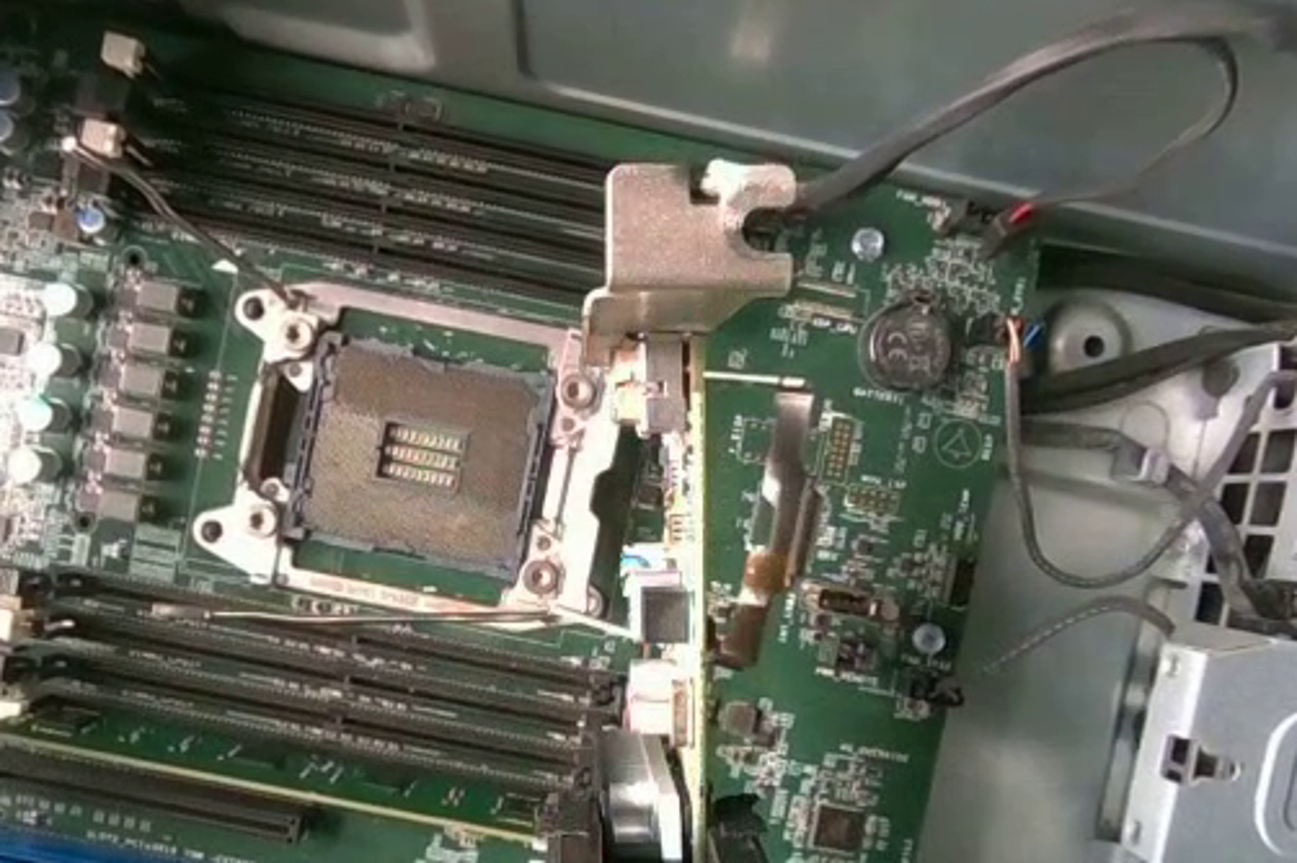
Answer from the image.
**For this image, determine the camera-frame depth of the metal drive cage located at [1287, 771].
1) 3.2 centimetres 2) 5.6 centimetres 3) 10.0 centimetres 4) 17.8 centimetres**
4

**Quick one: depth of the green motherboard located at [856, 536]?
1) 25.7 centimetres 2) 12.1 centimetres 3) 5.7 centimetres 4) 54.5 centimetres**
1

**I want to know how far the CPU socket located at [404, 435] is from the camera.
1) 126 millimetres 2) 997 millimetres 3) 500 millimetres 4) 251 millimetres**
4

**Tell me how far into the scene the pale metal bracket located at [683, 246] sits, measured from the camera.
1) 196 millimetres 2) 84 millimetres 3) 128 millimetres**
3

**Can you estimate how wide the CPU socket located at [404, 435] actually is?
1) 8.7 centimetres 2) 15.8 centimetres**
1

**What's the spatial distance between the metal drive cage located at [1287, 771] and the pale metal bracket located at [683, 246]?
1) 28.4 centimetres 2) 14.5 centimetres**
2

